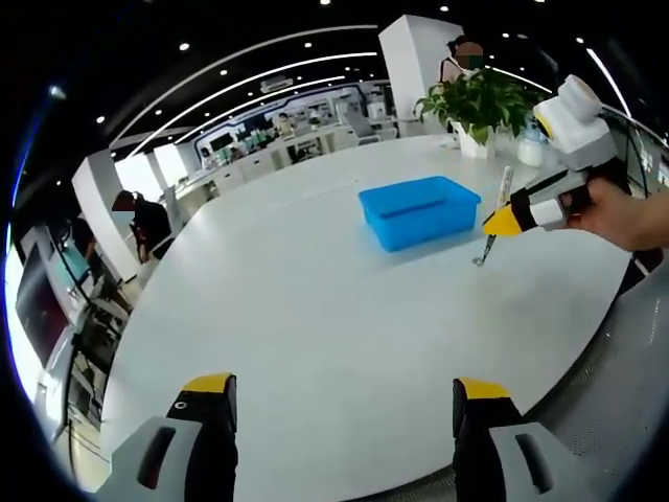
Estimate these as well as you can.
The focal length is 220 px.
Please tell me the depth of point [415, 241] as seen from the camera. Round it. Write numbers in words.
Thirty centimetres.
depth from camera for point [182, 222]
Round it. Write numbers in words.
One hundred forty-seven centimetres.
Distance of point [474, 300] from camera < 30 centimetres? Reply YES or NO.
YES.
